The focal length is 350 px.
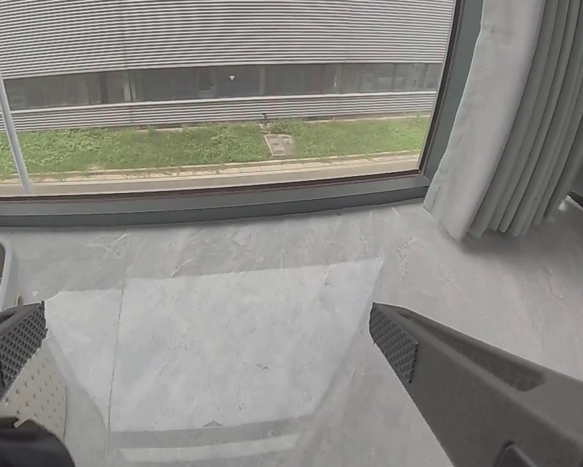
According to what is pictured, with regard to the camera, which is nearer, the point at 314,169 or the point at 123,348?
the point at 123,348

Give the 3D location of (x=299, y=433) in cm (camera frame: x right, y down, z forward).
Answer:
(2.7, 35.0, 61.3)

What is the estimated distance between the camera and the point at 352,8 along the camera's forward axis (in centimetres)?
78.6

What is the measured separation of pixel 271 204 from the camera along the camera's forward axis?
40.32 inches

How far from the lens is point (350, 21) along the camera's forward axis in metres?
0.810

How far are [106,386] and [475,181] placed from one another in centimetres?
95.2

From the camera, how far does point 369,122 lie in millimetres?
1040

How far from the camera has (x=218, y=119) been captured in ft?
2.895

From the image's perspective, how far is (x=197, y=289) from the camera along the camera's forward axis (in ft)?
2.663

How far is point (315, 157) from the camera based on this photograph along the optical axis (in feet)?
3.497

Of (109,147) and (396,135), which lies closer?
(109,147)

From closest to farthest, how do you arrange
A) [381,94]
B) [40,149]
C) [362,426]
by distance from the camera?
[362,426] < [40,149] < [381,94]

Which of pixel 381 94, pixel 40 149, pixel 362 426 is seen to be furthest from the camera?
pixel 381 94

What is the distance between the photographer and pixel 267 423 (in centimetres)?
61.8

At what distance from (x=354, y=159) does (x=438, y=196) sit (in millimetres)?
278

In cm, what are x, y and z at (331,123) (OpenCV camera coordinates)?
(12.3, -31.1, 99.9)

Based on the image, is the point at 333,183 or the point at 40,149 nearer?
the point at 40,149

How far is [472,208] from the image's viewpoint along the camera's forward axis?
36.76 inches

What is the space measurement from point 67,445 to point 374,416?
529mm

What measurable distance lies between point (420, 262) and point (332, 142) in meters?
0.417

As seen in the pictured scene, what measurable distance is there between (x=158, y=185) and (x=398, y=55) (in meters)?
0.790

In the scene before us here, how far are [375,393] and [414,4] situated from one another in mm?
931

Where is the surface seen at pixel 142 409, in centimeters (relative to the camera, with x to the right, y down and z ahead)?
(-24.4, 32.9, 58.7)
